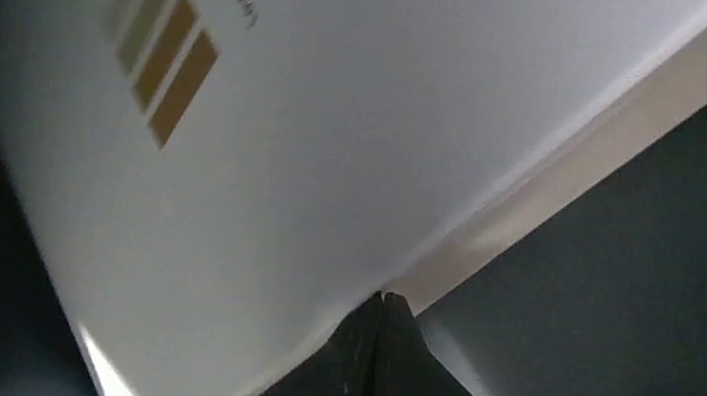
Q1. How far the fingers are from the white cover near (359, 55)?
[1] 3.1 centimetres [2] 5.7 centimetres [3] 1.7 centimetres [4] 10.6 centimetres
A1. 2

